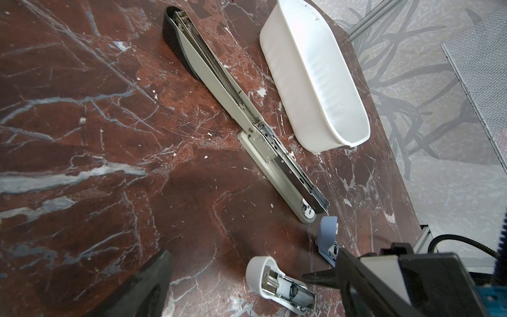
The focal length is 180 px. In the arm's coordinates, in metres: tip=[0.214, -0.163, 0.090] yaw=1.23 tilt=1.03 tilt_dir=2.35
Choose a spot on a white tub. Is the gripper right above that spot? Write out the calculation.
White tub: pixel (296, 43)
Going straight down, the gripper lands at: (195, 253)
Offset right in the picture: about 0.082 m
Offset up in the picture: about 0.235 m
Picture right, in the arm's axes = (cos(yaw), sin(yaw)) = (cos(1.23), sin(1.23)) = (0.334, 0.942)
Picture up, in the arm's axes = (-sin(yaw), cos(yaw)) = (-0.942, 0.334)
Move = offset right * picture right + offset up * picture up = 0.082 * (0.334, 0.942) + 0.235 * (-0.942, 0.334) = (-0.194, 0.156) m
Goal = tip + move = (0.214, -0.163) + (-0.194, 0.156) = (0.020, -0.007) m
Length of the move = sqrt((-0.194)^2 + 0.156^2) = 0.249 m
Lined up (within 0.02 m)? 0.249 >= 0.02, so no
